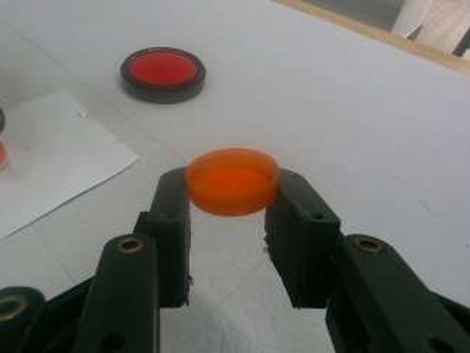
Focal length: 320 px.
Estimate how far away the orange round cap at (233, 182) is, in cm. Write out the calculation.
Actual size: about 2.8 cm
Edge pixels: (187, 182), (278, 182)
Size in pixels = 278 - 187 = 91 px
Distance from the camera = focal length * actual size / size in pixels = 320 * 2.8 / 91 = 9.8 cm
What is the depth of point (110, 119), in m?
0.23
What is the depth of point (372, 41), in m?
0.35
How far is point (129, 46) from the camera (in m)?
0.31
